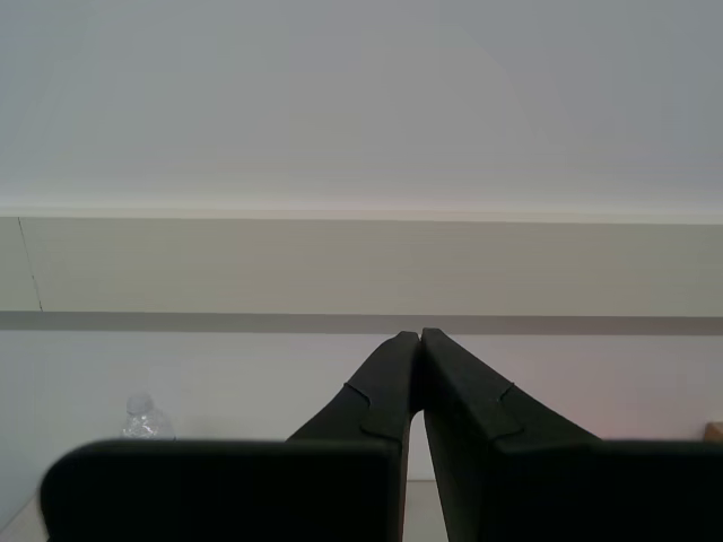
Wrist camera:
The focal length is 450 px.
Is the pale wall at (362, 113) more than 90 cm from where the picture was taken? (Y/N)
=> N
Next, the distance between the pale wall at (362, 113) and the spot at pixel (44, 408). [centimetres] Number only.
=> 51
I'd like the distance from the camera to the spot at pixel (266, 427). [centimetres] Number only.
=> 54
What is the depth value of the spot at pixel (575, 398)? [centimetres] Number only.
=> 53
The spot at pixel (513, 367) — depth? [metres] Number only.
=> 0.52
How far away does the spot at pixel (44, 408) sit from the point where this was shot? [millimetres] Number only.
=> 525
